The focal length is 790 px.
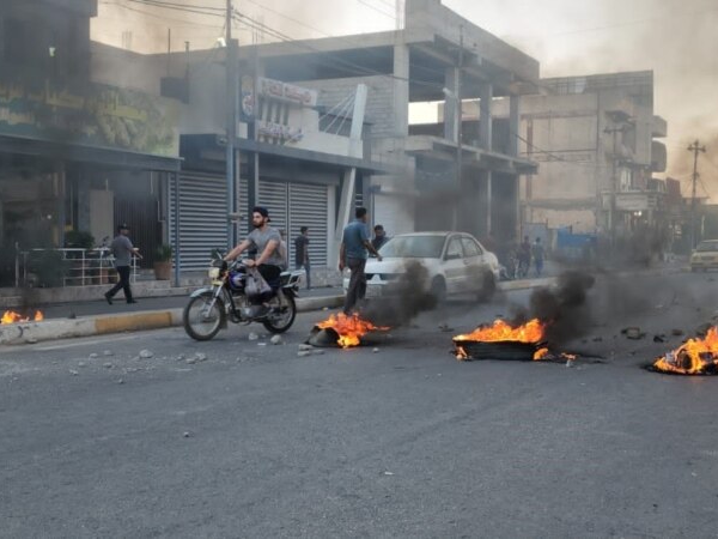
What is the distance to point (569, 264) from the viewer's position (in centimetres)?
1061

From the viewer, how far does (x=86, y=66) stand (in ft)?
47.1

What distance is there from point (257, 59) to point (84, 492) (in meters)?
20.3

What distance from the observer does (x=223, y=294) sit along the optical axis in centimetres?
996

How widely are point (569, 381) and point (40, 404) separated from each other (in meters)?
4.35

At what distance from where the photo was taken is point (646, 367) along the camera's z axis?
768 centimetres

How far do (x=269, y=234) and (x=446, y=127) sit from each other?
83.3ft

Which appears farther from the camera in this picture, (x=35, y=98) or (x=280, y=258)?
(x=35, y=98)

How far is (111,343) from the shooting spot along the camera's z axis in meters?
9.89

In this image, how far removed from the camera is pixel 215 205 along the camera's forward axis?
23690 mm

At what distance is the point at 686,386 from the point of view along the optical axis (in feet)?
21.8

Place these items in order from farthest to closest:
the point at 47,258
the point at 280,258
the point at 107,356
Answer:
the point at 47,258 > the point at 280,258 > the point at 107,356

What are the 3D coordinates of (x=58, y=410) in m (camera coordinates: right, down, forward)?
(-2.19, 1.02, 5.75)

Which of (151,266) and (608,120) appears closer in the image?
(151,266)

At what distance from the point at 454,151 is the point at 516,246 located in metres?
7.03

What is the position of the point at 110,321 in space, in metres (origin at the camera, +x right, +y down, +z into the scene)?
(-3.55, 0.74, 11.29)

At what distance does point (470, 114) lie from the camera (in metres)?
40.7

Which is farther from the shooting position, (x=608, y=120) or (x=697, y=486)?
(x=608, y=120)

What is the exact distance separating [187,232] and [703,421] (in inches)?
746

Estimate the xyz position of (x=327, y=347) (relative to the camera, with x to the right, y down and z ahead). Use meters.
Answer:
(-0.37, 0.91, 9.23)

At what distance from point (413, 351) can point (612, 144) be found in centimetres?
3130

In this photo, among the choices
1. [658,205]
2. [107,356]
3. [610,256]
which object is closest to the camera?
[107,356]

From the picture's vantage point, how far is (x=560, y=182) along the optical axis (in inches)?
1629
